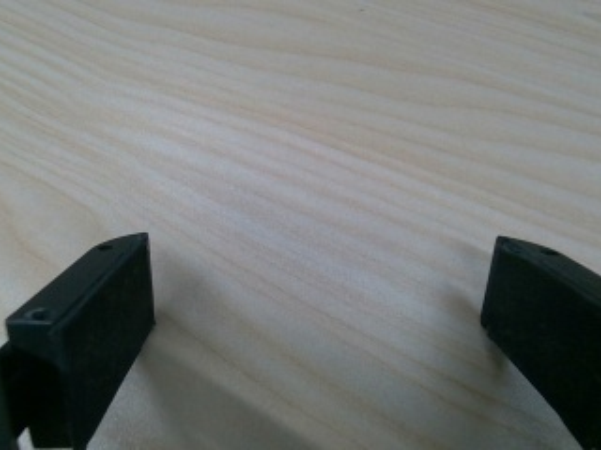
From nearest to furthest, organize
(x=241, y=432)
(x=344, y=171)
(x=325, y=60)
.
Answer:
1. (x=241, y=432)
2. (x=344, y=171)
3. (x=325, y=60)

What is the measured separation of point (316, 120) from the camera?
0.435ft

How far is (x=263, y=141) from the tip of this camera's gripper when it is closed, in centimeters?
4.0

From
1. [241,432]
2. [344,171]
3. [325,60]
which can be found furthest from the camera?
[325,60]

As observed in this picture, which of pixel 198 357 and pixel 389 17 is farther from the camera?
pixel 389 17

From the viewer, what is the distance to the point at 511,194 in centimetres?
12.2

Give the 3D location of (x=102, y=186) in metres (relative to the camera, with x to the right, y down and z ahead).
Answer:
(-0.058, -0.011, 0.116)

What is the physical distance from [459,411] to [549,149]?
87 millimetres

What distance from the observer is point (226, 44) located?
14.9 centimetres

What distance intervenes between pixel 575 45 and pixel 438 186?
0.09m

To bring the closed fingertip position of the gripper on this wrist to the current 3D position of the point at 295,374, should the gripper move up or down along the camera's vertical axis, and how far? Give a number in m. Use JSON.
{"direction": "down", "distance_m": 0.026}

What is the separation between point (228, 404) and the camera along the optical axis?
9.0 cm

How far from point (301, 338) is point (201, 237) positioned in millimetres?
38

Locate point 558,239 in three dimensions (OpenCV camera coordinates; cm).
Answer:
(7.1, 0.4, 11.6)

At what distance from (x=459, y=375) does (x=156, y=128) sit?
4.35 inches

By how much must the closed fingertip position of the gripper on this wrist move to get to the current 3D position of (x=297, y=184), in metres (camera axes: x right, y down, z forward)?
(-0.003, -0.020, 0.007)

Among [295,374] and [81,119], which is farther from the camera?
[81,119]

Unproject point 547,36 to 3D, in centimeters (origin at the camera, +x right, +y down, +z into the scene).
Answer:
(9.3, -7.1, 15.9)

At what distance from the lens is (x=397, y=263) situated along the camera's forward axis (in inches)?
4.30

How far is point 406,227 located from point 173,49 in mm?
105

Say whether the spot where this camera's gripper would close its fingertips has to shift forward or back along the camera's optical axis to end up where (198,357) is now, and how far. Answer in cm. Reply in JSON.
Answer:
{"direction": "back", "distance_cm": 1.8}

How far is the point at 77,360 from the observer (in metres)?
0.06

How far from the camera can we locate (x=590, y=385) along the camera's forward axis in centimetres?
6.6

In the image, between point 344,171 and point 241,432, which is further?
point 344,171

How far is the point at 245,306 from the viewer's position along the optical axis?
101 millimetres

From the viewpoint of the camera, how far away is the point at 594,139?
135mm

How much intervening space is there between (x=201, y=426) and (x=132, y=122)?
0.307 ft
